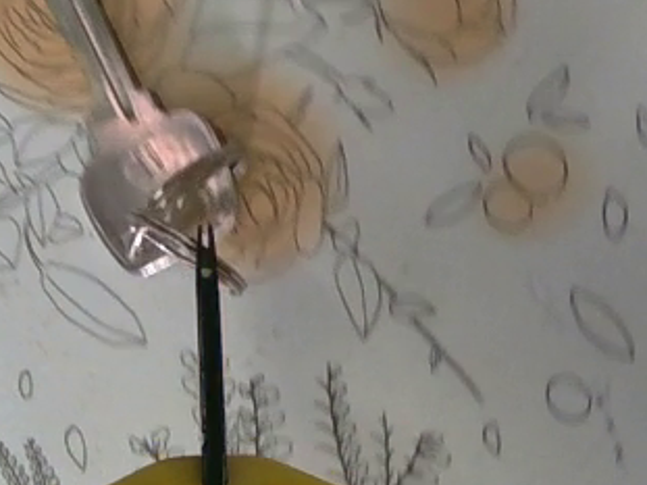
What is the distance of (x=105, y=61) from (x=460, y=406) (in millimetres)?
74

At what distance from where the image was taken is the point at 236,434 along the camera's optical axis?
12.6cm

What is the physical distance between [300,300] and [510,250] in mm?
31

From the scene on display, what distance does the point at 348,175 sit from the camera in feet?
0.393

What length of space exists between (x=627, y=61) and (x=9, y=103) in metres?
0.091

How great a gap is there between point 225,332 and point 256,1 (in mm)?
50

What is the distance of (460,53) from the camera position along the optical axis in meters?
0.116

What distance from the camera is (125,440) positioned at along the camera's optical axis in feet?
0.421

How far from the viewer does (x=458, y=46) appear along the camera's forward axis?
116 millimetres

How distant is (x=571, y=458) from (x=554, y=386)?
10 millimetres

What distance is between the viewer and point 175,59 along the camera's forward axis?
0.121 metres

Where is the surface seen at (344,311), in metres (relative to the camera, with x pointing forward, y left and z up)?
(0.122, -0.003, -0.010)

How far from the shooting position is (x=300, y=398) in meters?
0.124

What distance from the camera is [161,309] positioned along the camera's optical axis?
0.125m

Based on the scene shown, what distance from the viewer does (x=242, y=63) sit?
12.0cm

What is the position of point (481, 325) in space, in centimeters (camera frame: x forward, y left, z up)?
(12.0, -2.2, -1.2)

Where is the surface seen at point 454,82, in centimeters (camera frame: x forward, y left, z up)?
(11.7, -1.8, 2.3)

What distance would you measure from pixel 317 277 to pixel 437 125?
0.028m
